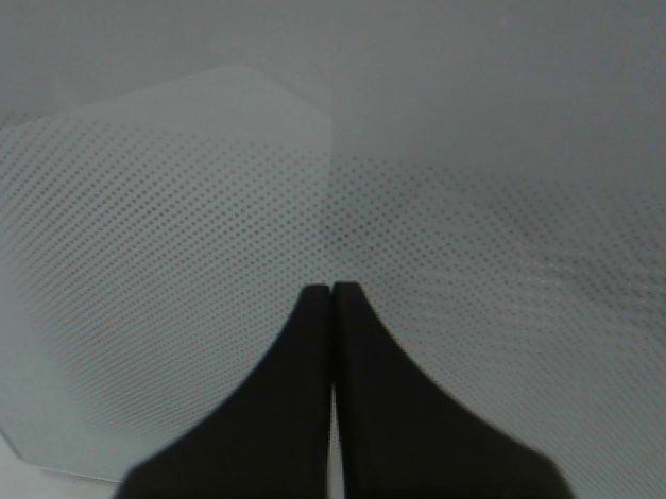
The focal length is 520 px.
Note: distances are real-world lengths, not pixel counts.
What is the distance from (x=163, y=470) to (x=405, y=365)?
1.60 inches

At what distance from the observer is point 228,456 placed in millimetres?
61

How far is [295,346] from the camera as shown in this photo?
0.091 metres

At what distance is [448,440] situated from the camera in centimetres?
6.3

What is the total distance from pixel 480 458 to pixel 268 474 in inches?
0.90

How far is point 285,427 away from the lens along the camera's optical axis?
2.67 inches

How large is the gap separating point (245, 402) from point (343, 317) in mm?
31

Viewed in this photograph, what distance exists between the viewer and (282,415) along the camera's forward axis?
0.071 m

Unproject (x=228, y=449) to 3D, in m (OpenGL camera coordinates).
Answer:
(-0.012, -0.023, -0.063)

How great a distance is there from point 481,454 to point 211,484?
0.095 ft

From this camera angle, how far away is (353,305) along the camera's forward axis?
0.349 ft

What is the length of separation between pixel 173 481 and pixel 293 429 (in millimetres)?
16

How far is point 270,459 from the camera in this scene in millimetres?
60

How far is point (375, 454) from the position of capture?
60 mm

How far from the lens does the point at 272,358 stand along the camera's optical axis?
3.45 inches

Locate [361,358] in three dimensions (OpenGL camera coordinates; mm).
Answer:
(5, -18, -87)

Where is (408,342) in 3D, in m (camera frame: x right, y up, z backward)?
(0.027, -0.034, -0.193)
